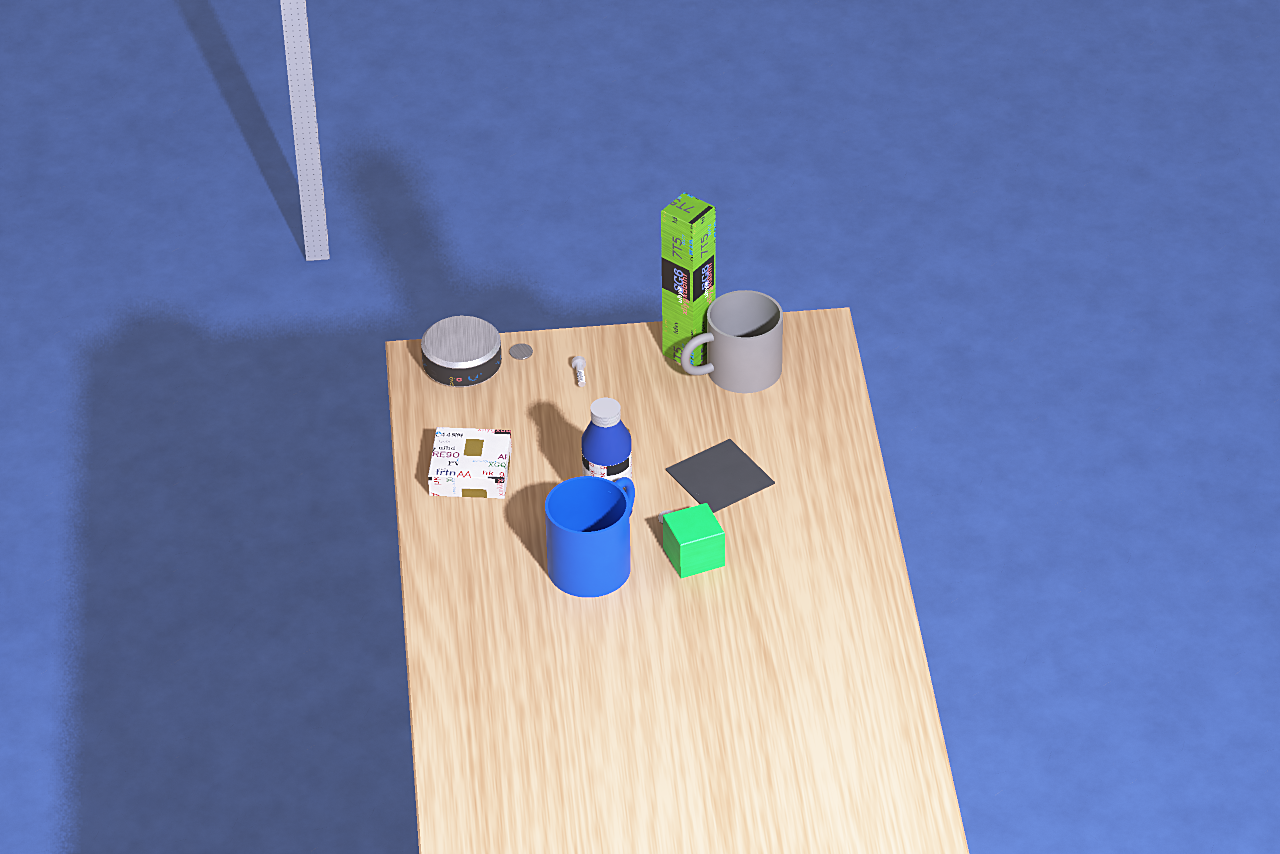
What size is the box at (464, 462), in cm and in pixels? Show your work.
Real span ≈ 8.2 cm
Endpoints: (431, 461), (509, 464)
Span in pixels = √((509 − 431)² + (464 − 461)²) = 78 px
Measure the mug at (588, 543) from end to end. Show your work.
Real span ≈ 12.1 cm
Endpoints: (587, 597), (590, 476)
Span in pixels = √((590 − 587)² + (597 − 476)²) = 121 px
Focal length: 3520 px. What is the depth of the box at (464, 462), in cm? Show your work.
Distance from the camera = focal length × real span / span in pixels = 3520 × 8.2 / 78 = 370.1 cm
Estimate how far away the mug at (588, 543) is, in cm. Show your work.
Distance from the camera = focal length × real span / span in pixels = 3520 × 12.1 / 121 = 352.0 cm
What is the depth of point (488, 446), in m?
3.639
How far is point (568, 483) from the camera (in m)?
3.512
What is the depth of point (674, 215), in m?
3.646
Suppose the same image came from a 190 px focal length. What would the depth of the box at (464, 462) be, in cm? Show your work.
Distance from the camera = focal length × real span / span in pixels = 190 × 8.2 / 78 = 20.0 cm
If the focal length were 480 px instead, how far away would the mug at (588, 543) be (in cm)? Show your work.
Distance from the camera = focal length × real span / span in pixels = 480 × 12.1 / 121 = 48.0 cm
